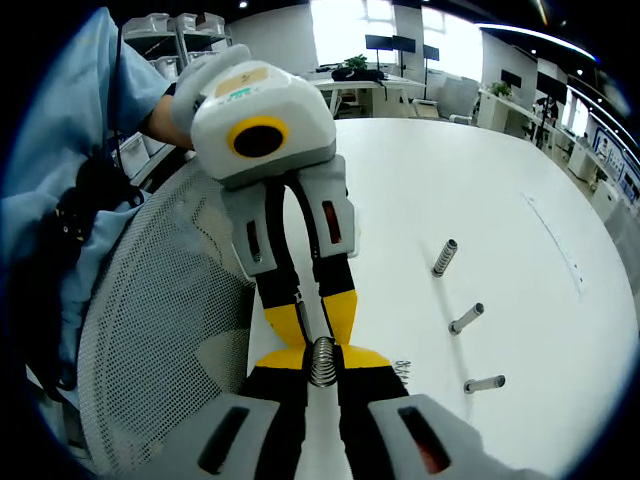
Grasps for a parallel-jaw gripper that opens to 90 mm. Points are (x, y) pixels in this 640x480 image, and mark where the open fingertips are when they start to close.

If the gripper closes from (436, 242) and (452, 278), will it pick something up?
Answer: Yes

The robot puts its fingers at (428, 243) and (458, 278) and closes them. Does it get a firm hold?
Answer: Yes

